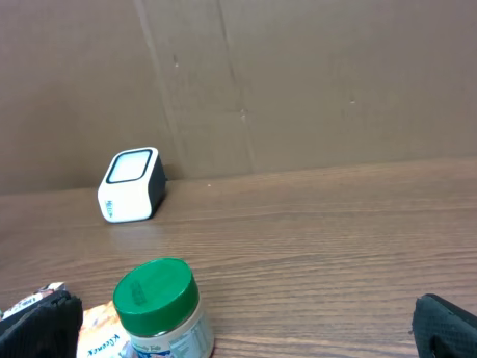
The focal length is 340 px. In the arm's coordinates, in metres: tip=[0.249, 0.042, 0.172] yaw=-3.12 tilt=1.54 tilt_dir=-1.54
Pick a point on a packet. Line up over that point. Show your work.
Packet: at (105, 350)
Spot straight below the gripper: below the image
Gap right in the image ≈ -0.161 m
Gap up in the image ≈ 0.129 m
Image right, in the arm's axes = (cos(yaw), sin(yaw)) = (cos(-3.12), sin(-3.12)) = (-1.000, -0.022)
Image up, in the arm's axes = (-sin(yaw), cos(yaw)) = (0.022, -1.000)
Move = gap right · image right + gap up · image up = -0.161 · (-1.000, -0.022) + 0.129 · (0.022, -1.000) = (0.164, -0.125) m
Goal = tip + move = (0.249, 0.042) + (0.164, -0.125) = (0.413, -0.083) m
Distance to move = √(0.164² + (-0.125)²) = 0.206 m
Lined up before the move (within 0.02 m)? 0.206 ≥ 0.02, so no
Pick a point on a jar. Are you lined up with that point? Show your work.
Jar: at (158, 305)
Spot straight below the gripper: below the image
Gap right in the image ≈ -0.092 m
Gap up in the image ≈ 0.115 m
Image right, in the arm's axes = (cos(yaw), sin(yaw)) = (cos(-3.12), sin(-3.12)) = (-1.000, -0.022)
Image up, in the arm's axes = (-sin(yaw), cos(yaw)) = (0.022, -1.000)
Move = gap right · image right + gap up · image up = -0.092 · (-1.000, -0.022) + 0.115 · (0.022, -1.000) = (0.095, -0.113) m
Goal = tip + move = (0.249, 0.042) + (0.095, -0.113) = (0.344, -0.071) m
Distance to move = √(0.095² + (-0.113)²) = 0.148 m
Lined up (within 0.02 m)? 0.148 ≥ 0.02, so no
